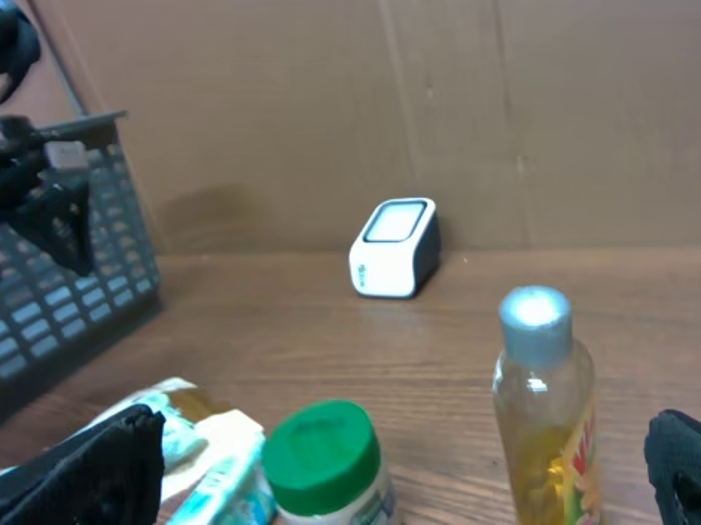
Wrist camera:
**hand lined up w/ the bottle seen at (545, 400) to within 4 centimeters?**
no

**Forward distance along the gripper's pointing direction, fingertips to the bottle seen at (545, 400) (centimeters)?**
10 centimeters

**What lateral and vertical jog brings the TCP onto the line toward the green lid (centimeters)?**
left 5 centimeters / down 14 centimeters

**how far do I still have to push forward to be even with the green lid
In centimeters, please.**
13 centimeters

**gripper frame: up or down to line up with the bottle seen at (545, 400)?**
down

